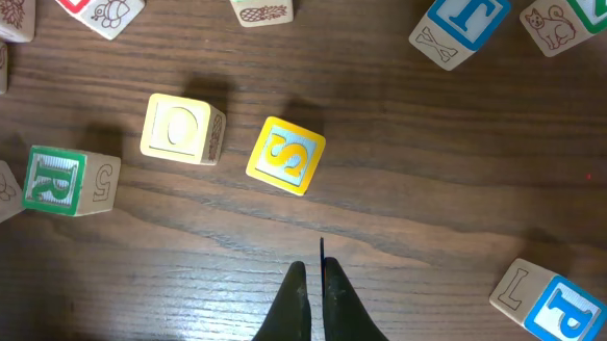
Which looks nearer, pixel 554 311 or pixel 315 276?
pixel 315 276

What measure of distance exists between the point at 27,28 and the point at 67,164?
91 mm

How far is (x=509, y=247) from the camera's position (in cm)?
18.4

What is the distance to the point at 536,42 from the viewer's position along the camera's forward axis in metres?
0.185

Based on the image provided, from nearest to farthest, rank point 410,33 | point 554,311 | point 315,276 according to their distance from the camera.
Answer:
point 315,276 < point 554,311 < point 410,33

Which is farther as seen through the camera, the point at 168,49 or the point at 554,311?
the point at 168,49

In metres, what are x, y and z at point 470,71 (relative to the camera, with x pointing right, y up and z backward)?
(0.093, 0.056, -0.186)

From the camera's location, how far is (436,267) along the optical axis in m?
0.185

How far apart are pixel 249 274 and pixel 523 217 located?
6.07 inches

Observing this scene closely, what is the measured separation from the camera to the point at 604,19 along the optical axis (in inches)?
6.13

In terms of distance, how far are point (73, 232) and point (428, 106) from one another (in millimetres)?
210

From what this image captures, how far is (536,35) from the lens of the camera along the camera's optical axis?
0.595 feet

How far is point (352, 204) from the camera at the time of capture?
186 mm

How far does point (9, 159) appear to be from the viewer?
0.190 meters

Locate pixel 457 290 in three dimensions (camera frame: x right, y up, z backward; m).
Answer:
(0.085, -0.066, -0.184)

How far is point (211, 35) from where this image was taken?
0.189 m

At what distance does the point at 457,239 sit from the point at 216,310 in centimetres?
13.8

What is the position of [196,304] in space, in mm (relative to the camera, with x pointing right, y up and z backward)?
(-59, -74, -187)

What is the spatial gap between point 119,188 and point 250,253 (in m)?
0.082

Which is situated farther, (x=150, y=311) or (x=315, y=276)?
(x=150, y=311)

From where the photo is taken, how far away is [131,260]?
188 mm

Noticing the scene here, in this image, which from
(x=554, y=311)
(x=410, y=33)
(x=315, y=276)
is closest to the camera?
(x=315, y=276)

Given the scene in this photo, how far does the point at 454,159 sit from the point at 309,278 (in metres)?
0.136
